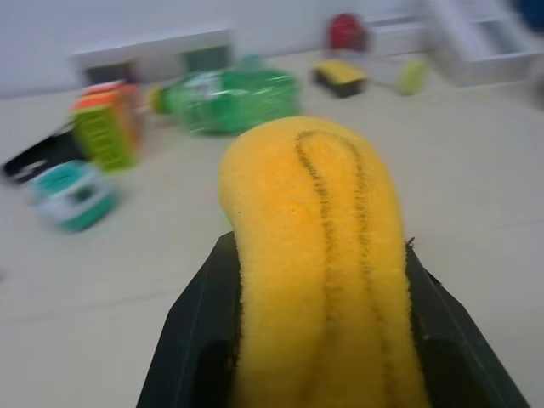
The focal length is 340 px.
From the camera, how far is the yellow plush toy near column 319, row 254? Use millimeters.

Maybe 62 mm.

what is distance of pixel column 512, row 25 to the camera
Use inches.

Approximately 15.6 in.

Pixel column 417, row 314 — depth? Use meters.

Estimated at 0.063 m.

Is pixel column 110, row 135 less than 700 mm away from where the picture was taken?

Yes.

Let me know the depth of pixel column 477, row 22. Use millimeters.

That's 415 mm.

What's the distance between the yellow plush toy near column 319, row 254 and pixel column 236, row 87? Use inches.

Roughly 11.8 in in a straight line.

